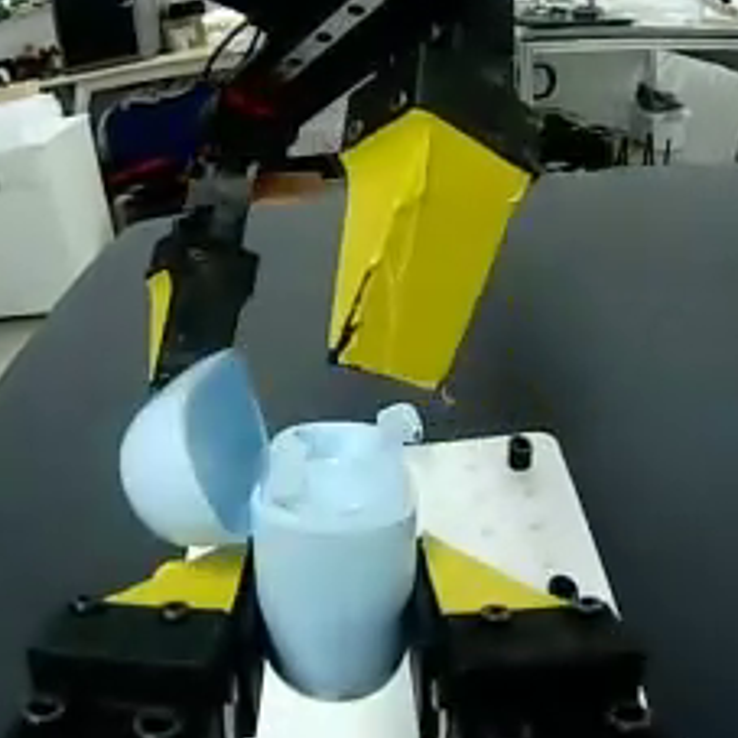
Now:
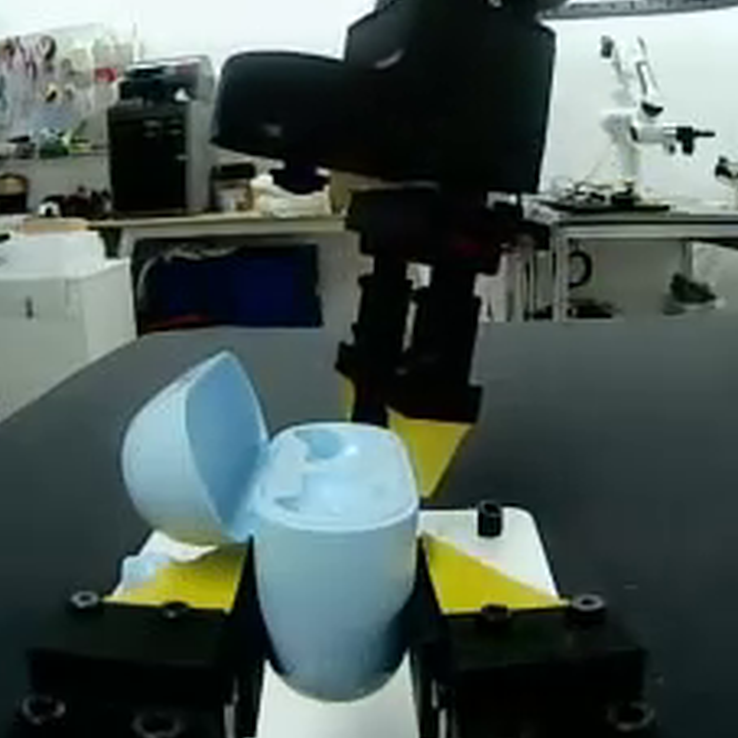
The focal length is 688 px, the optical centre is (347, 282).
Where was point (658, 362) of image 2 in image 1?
[651, 229]
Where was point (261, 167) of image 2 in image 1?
[210, 5]
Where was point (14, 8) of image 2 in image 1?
out of view
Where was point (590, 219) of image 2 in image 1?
[552, 34]
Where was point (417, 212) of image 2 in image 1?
moved
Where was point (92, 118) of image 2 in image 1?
out of view
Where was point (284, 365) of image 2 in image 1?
[279, 255]
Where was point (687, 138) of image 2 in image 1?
out of view
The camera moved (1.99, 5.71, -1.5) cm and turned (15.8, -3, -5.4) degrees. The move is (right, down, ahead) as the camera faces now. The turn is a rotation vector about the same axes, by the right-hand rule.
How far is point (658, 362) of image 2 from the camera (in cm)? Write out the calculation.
Match in image 1: (651, 229)
Lens distortion: too large to triangulate
Depth by eye ≈ 50.2 cm
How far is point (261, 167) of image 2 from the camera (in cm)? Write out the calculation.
Match in image 1: (210, 5)
Lens distortion: too large to triangulate
Depth by eye ≈ 290.9 cm
